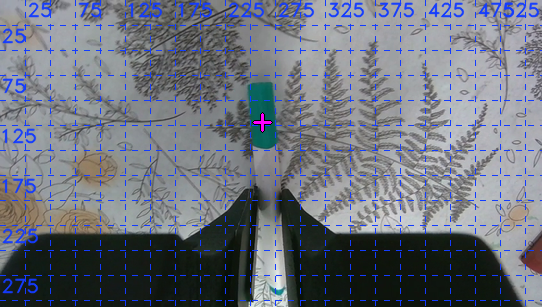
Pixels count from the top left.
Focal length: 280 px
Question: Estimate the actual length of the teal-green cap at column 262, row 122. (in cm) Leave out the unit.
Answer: 3.1

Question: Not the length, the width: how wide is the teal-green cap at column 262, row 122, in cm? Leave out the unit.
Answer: 1.2

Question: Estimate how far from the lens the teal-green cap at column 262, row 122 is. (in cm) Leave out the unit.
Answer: 12.8

